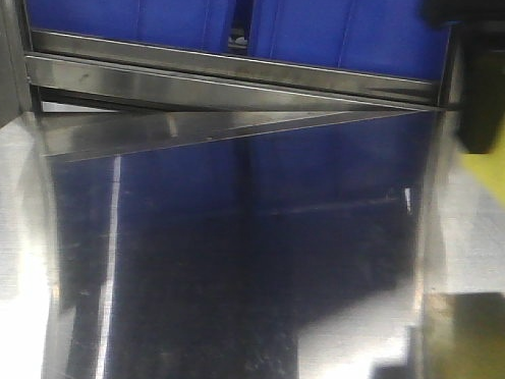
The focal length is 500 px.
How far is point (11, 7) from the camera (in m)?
0.652
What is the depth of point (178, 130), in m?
0.708
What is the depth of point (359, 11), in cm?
70.7
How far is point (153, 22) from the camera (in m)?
0.749
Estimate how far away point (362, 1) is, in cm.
70.2
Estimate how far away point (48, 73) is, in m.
0.681
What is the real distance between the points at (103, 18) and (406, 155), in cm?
50.6
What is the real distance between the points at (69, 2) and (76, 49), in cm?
8.5
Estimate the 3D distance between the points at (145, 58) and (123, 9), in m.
0.093
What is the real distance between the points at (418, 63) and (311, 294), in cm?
54.1
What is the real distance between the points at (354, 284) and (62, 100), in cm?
58.7
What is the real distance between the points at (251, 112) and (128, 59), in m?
0.190
